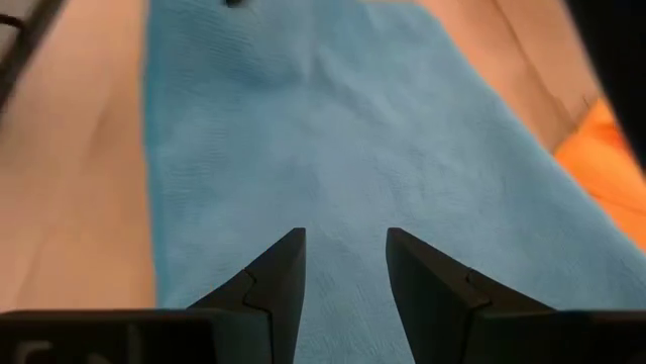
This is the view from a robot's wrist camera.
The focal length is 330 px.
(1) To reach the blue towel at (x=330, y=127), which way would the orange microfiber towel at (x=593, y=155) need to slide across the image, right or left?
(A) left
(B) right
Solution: A
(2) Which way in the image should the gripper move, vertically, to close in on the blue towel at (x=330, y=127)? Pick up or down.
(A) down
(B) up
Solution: B
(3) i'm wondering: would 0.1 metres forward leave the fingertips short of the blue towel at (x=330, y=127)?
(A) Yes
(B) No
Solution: B
